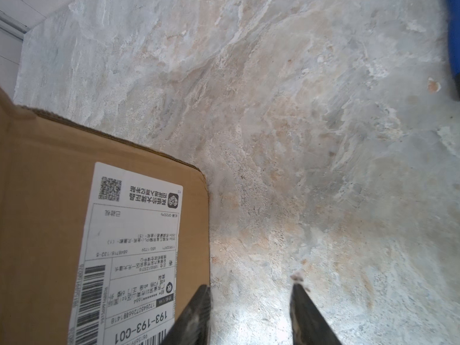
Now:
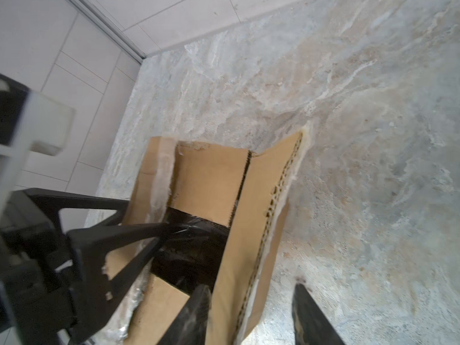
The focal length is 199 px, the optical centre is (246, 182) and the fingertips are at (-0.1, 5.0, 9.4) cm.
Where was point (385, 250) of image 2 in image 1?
[329, 232]
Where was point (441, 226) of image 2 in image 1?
[392, 186]
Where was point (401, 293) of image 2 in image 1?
[353, 285]
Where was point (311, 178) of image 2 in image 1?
[233, 153]
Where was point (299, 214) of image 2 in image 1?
[223, 203]
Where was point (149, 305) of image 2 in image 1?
out of view
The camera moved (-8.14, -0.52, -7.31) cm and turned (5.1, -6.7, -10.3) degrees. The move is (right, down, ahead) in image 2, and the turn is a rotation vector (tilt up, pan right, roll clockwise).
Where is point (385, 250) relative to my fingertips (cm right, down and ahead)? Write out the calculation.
Same point in image 1: (329, 232)
Lens distortion: small
With the camera's turn undone = (329, 232) rotated by (-5.1, 6.7, 10.3) degrees = (348, 272)
Shift in x = 348 - 385 = -37 px
Pixels from centre = 348 - 246 = 102 px
Depth = (focal length · move right - pixels from centre · move ahead) / shift = (199 · (-8.14) - 102 · (-7.31)) / (-37) = (-1619.86 - (-745.62)) / (-37) = -874.24 / (-37) = 23.6 cm
Right of the camera ≈ 16.6 cm
Down from the camera ≈ 7.5 cm
From the fingertips = (right, down, depth) - fingertips = (16.6, 7.5, 23.6) - (-0.1, 5.0, 9.4) = (16.7, 2.5, 14.2) cm
Between the fingers? no
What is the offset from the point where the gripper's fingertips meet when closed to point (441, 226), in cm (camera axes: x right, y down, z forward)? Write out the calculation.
Same point in image 1: (392, 186)
Lens distortion: small
With the camera's turn undone = (392, 186) rotated by (-5.1, 6.7, 10.3) degrees = (428, 236)
Shift in x = 428 - 441 = -13 px
Pixels from centre = 428 - 246 = 182 px
Depth = (focal length · move right - pixels from centre · move ahead) / shift = (199 · (-8.14) - 182 · (-7.31)) / (-13) = (-1619.86 - (-1330.42)) / (-13) = -289.44 / (-13) = 22.3 cm
Right of the camera ≈ 22.0 cm
Down from the camera ≈ 4.5 cm
From the fingertips = (right, down, depth) - fingertips = (22.0, 4.5, 22.3) - (-0.1, 5.0, 9.4) = (22.1, -0.5, 12.9) cm
Between the fingers? no
